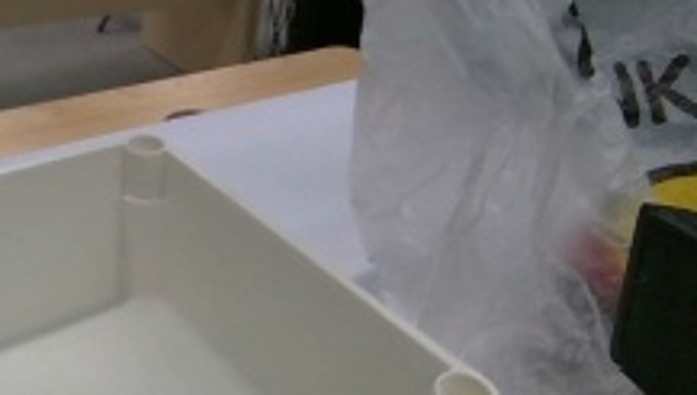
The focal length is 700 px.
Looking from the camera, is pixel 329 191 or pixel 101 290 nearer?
pixel 101 290

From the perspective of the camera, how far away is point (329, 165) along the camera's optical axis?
1.585 feet

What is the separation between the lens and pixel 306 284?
25.4cm

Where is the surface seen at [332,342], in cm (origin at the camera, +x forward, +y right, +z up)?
(25.2, -0.7, -5.2)

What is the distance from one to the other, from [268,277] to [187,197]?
0.06m

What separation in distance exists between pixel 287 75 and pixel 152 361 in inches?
15.70

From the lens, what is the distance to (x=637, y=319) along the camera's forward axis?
0.327 feet

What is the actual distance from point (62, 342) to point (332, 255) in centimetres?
16.0

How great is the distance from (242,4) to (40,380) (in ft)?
5.80

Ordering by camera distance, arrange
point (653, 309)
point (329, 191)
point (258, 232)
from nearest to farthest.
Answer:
point (653, 309) < point (258, 232) < point (329, 191)

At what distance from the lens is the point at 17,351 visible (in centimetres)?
28.3

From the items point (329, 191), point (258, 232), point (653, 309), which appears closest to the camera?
point (653, 309)

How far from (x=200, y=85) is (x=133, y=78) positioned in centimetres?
164.6

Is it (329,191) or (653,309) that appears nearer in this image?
(653,309)

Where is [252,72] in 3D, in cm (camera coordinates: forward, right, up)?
(64.3, -9.1, 11.6)

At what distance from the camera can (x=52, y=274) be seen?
0.958 ft

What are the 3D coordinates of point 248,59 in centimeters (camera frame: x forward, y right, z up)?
(198.5, -29.0, 39.5)

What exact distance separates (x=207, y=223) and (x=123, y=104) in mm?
296

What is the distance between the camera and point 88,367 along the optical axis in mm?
285

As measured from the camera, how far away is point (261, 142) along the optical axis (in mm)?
497

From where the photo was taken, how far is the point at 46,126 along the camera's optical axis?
489mm

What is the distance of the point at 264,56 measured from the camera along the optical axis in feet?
6.36
